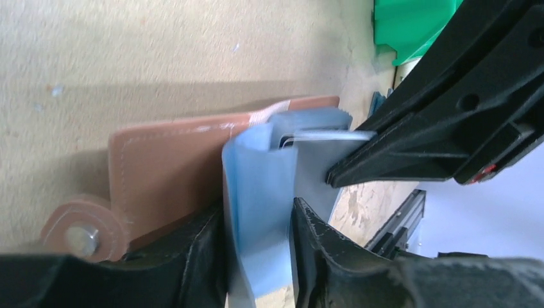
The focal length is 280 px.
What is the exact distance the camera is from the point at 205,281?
88 millimetres

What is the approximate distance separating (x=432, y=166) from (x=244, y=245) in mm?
129

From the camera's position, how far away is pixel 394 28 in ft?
0.977

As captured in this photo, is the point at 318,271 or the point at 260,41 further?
the point at 260,41

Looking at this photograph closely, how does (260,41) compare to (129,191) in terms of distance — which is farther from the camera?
(260,41)

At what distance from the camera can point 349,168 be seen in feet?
0.521

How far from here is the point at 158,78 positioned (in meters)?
0.124

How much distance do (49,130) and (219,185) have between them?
6.5 centimetres

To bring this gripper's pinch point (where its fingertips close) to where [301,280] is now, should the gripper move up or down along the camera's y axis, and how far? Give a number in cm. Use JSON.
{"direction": "down", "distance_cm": 2.0}

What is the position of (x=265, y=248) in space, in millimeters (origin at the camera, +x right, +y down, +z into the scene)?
(-5, 42, 128)

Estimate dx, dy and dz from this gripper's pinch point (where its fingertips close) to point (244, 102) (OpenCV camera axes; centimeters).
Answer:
(-1.2, -5.7, 2.0)

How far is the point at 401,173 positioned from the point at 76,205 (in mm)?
166

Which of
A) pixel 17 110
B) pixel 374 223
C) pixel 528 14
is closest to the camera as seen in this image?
pixel 17 110

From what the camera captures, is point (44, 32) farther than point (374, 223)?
No

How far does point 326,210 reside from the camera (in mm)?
181

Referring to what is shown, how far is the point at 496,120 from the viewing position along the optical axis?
13.8 centimetres

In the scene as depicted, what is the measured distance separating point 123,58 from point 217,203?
0.237ft

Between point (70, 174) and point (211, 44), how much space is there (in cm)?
8.9

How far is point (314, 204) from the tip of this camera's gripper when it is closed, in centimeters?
4.1

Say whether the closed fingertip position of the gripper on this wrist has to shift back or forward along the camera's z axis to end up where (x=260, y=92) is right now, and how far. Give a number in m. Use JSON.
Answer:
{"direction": "forward", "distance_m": 0.031}

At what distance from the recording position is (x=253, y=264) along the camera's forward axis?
0.416ft

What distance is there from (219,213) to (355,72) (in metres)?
0.236

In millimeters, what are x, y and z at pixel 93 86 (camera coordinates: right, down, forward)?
(-70, -27, 104)

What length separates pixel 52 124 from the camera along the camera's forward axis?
96mm

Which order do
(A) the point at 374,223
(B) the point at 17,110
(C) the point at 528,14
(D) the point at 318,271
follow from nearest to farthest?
(D) the point at 318,271
(B) the point at 17,110
(C) the point at 528,14
(A) the point at 374,223

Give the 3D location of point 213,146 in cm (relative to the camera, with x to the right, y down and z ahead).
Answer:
(-2.6, -0.4, 11.5)

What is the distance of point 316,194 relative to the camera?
170mm
